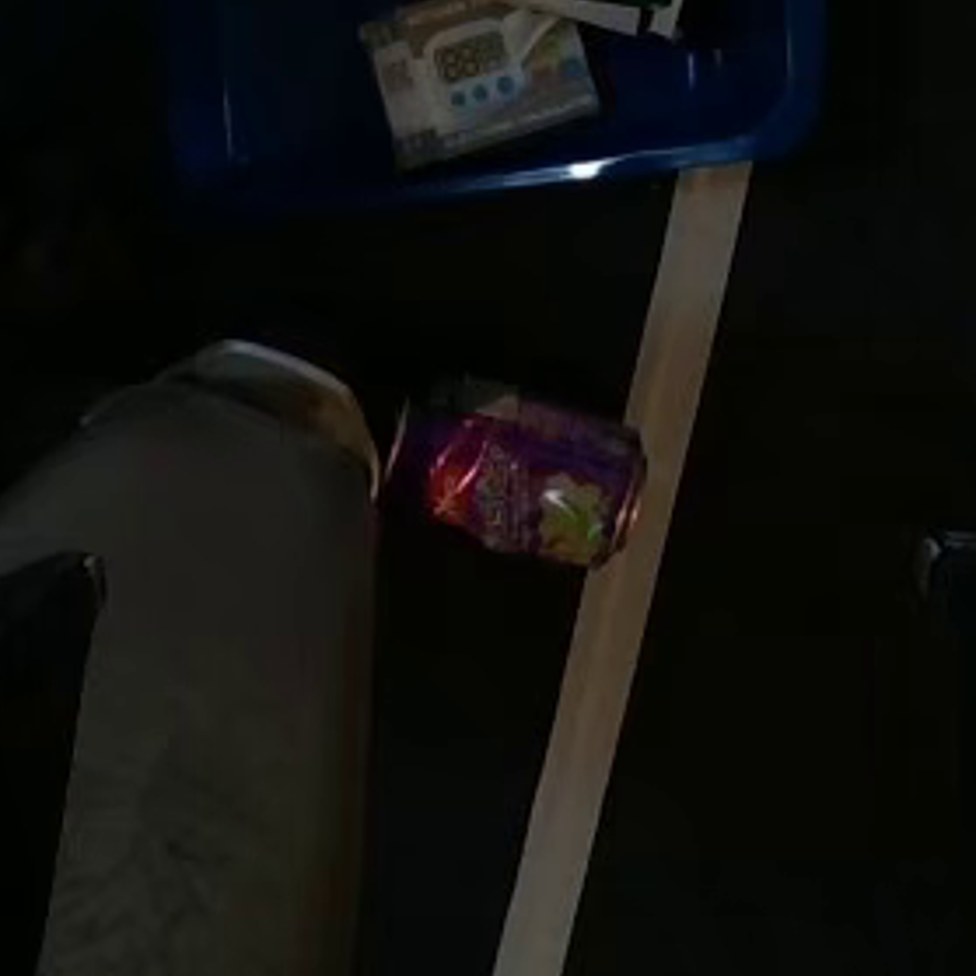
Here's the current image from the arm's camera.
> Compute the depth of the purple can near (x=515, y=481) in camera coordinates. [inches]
The camera is 23 inches from the purple can near (x=515, y=481).
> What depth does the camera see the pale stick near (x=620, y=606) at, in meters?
Roughly 0.63 meters.
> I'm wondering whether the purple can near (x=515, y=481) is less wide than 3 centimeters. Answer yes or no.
no
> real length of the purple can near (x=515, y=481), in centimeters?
10 centimeters end to end.
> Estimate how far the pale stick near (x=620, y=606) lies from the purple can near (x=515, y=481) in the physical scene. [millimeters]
About 100 millimeters, straight-line.
